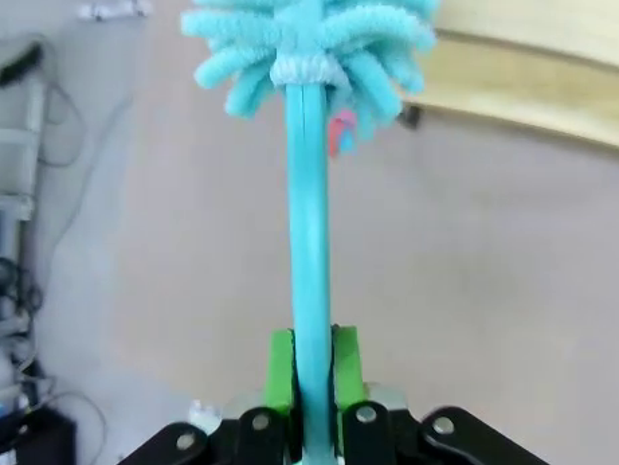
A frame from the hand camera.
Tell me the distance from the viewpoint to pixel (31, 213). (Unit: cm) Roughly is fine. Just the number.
188
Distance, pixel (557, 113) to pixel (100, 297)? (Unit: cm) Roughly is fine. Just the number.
178
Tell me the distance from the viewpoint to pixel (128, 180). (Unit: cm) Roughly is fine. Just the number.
65
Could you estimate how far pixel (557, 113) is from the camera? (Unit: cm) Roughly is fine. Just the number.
33
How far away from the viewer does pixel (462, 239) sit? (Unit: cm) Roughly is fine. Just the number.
51
